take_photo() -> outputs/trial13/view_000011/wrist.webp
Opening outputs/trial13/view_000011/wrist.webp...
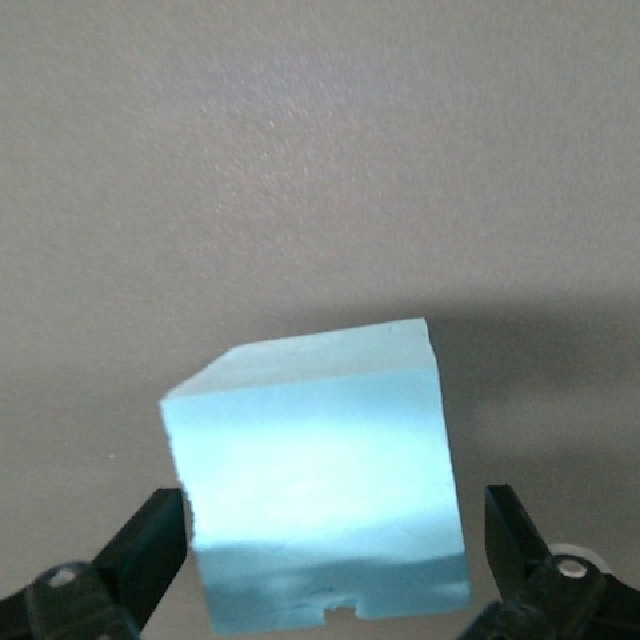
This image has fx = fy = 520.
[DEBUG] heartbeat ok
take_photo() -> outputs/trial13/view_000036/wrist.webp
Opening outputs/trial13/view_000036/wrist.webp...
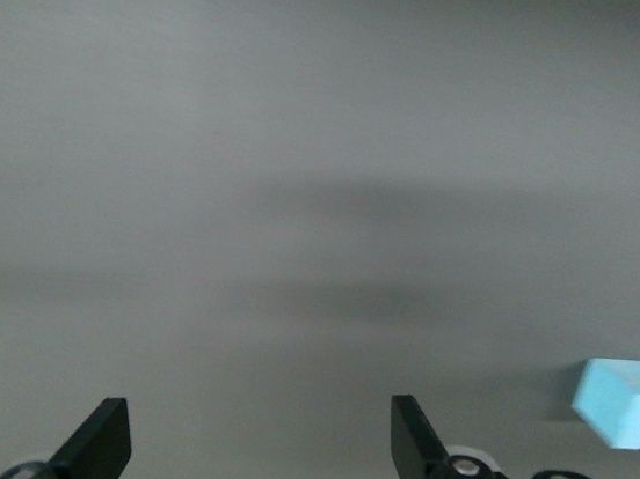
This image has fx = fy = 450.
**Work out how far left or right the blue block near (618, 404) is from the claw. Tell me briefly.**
Probably 30.8 cm right.

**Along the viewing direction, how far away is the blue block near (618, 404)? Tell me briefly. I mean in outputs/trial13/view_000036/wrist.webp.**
About 40.4 cm.

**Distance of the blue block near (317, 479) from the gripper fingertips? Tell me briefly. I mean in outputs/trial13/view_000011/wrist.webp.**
6.4 cm, roughly.

